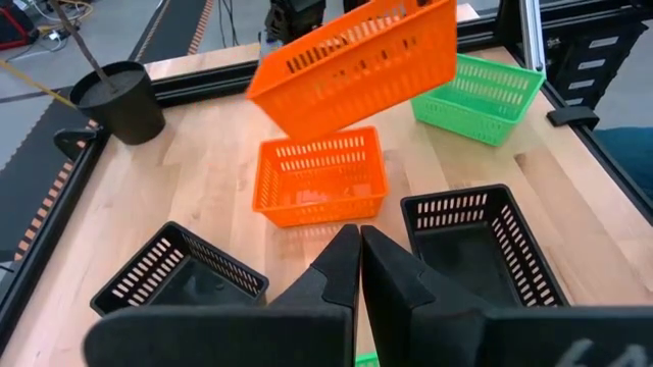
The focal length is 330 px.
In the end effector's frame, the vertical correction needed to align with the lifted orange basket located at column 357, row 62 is 2.3 inches up.
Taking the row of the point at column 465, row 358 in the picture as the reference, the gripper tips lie above it.
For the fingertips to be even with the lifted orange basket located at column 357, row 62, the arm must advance 5.1 inches.
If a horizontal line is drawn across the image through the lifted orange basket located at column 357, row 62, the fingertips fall below it.
